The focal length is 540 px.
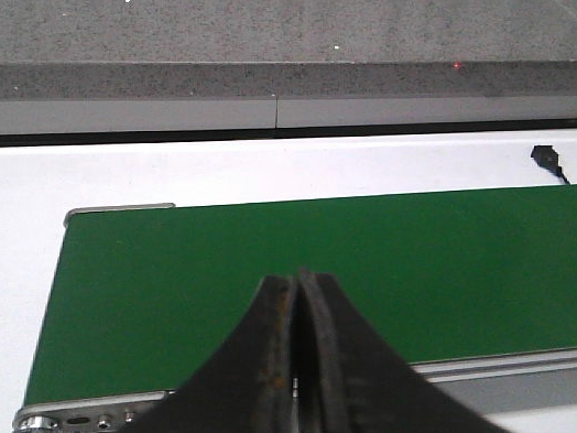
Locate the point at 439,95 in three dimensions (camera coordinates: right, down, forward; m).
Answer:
(0.169, -0.135, 0.595)

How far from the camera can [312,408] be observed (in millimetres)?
95

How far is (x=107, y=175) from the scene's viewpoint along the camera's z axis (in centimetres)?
54.2

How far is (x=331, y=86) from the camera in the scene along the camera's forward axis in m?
0.56

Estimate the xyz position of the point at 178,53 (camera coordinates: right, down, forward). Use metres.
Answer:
(-0.110, -0.163, 0.535)

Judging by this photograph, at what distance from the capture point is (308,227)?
0.41 metres

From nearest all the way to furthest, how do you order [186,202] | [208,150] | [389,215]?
[389,215], [186,202], [208,150]

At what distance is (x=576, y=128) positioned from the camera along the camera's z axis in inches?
25.42

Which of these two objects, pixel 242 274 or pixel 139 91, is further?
pixel 139 91

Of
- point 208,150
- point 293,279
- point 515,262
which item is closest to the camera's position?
point 293,279

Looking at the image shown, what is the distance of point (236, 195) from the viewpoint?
531mm

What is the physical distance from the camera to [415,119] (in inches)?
24.32

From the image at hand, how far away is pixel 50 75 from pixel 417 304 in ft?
1.32

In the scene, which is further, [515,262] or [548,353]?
[515,262]

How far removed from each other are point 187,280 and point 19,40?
13.51 inches

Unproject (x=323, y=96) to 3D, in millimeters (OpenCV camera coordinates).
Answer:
(38, -132, 586)

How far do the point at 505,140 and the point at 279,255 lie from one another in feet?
1.21

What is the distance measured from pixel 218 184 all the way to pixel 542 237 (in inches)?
11.69

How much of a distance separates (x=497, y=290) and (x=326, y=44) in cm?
32.2

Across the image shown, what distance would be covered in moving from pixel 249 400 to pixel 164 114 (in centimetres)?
53.5

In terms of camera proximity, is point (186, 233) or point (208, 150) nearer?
point (186, 233)

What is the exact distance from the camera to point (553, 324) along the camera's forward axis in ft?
1.15

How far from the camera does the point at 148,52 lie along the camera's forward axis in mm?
533
